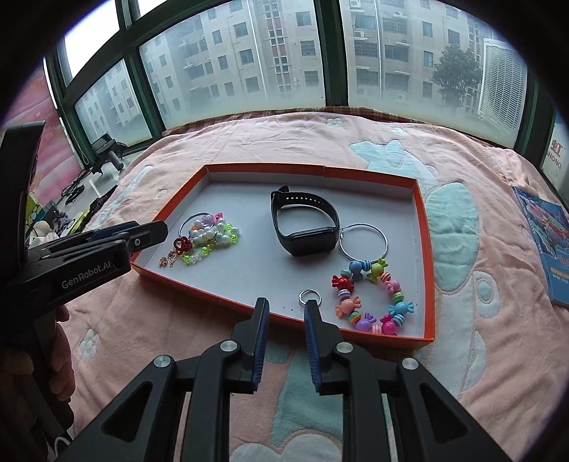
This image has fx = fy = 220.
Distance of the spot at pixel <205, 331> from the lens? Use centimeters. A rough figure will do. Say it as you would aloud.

seventeen centimetres

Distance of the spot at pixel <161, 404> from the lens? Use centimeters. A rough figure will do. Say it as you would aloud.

four centimetres

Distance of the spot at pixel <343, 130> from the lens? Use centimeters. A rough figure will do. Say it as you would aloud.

thirty-nine centimetres

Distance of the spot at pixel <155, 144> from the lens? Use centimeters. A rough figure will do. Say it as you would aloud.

fifty-two centimetres

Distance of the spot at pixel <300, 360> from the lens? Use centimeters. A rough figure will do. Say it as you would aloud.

fourteen centimetres

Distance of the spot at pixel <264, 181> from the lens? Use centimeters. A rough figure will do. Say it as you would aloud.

twenty-nine centimetres

